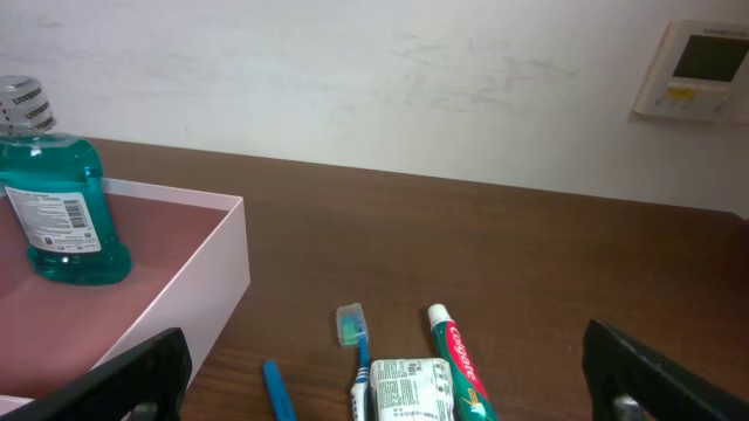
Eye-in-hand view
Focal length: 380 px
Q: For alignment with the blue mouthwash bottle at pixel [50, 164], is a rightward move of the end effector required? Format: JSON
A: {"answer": false}
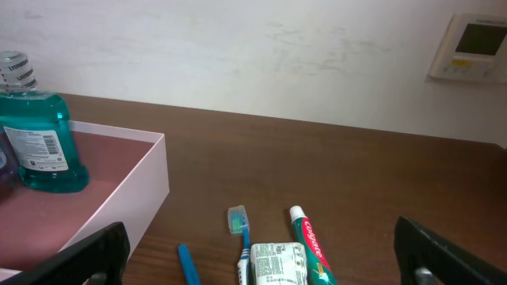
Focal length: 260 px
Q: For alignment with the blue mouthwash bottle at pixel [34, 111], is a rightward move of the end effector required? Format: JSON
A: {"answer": false}
